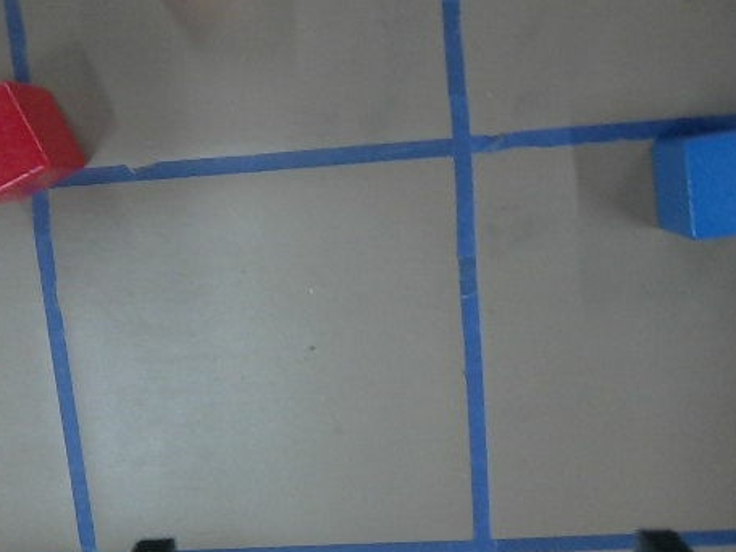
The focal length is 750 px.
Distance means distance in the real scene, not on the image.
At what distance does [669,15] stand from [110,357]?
1.214 ft

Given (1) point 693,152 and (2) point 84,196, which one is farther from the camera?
(2) point 84,196

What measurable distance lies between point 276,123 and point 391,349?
0.478 ft

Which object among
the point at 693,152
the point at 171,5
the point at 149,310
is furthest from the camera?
the point at 149,310

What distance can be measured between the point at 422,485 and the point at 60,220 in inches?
10.50

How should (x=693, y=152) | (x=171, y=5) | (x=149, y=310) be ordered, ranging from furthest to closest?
(x=149, y=310) → (x=171, y=5) → (x=693, y=152)

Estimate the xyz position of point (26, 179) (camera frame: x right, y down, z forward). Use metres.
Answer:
(-0.177, -0.050, 0.385)

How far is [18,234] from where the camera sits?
43.9 cm

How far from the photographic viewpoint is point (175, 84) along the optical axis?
0.42 metres

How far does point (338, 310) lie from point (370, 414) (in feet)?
0.22

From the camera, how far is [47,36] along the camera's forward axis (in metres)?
0.42

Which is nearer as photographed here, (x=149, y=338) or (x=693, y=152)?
(x=693, y=152)

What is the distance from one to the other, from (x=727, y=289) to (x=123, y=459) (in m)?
0.37

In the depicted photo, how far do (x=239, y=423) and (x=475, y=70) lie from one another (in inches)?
9.72

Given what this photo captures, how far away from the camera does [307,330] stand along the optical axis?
44.1 centimetres

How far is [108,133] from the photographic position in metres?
0.43

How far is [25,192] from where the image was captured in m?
0.41

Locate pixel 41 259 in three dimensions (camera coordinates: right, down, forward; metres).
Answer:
(-0.194, -0.010, 0.440)

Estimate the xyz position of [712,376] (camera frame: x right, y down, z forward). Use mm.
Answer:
(198, 58, 437)

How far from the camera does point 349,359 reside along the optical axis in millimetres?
443

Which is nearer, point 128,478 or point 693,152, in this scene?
point 693,152

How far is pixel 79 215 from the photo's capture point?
43.5 centimetres

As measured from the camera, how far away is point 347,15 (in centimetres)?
41.1
